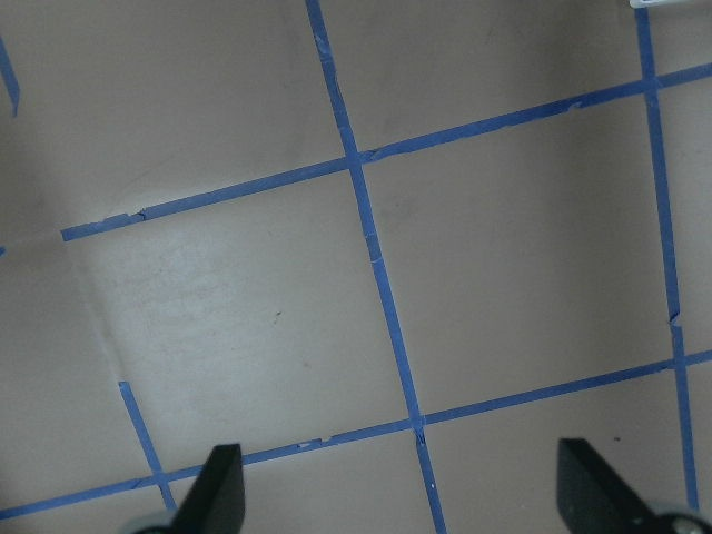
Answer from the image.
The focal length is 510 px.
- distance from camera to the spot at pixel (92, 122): 0.402 metres
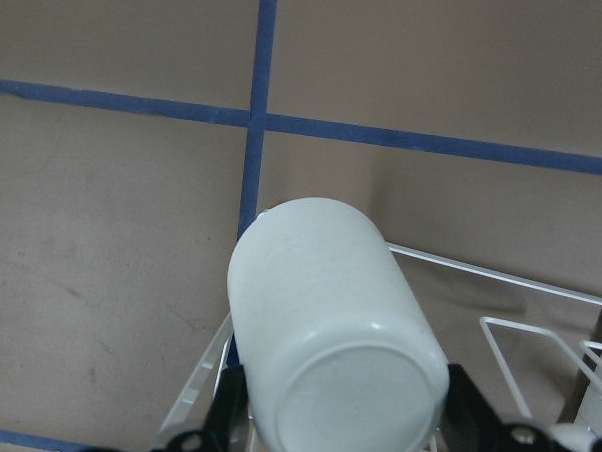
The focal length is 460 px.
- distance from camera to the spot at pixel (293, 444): 0.135 metres
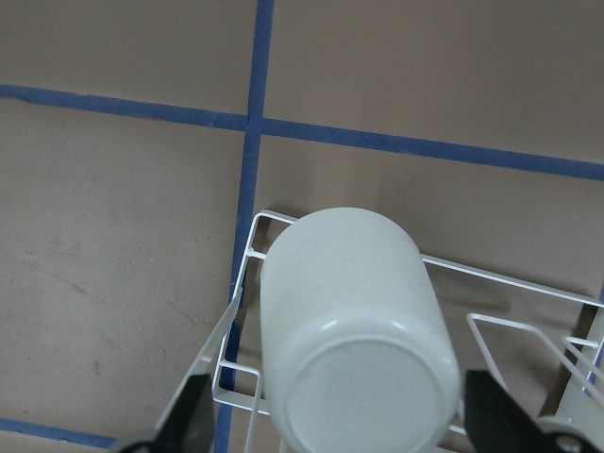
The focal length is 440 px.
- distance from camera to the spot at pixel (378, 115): 0.264 metres
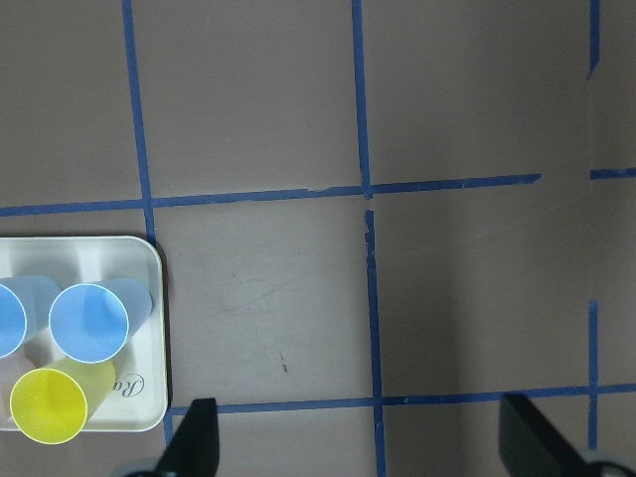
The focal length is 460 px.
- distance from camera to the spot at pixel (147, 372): 0.516 metres
